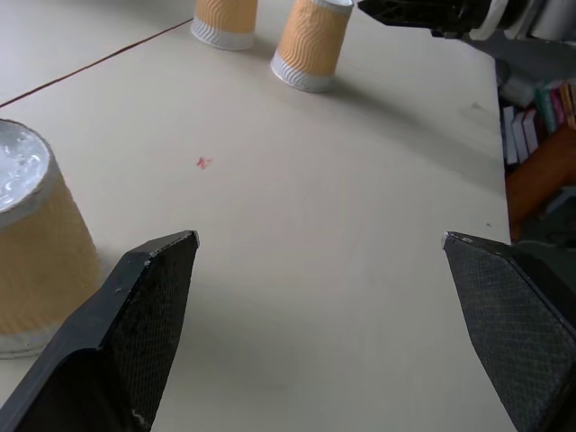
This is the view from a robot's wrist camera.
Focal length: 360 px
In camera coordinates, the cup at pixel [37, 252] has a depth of 139 millimetres.
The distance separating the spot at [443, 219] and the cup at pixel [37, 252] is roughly 289 millimetres.
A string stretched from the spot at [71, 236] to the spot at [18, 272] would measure 24 millimetres.
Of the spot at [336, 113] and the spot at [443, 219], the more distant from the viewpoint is the spot at [336, 113].
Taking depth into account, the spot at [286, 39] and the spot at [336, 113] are 91 millimetres apart.
